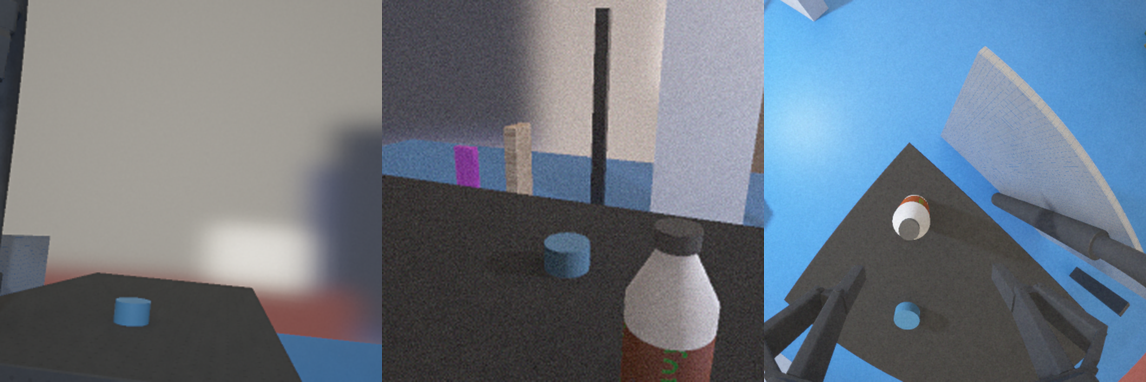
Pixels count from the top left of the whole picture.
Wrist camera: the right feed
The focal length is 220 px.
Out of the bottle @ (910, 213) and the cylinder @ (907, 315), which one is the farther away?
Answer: The cylinder is further.
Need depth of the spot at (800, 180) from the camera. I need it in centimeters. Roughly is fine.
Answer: Somewhere near 129 centimeters.
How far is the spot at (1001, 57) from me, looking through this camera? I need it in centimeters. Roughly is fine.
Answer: That's 139 centimeters.
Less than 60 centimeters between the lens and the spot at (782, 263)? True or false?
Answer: false
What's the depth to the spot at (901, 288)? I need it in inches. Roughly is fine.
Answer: Maybe 19 inches.
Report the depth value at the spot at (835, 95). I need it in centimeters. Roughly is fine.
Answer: Somewhere near 127 centimeters.
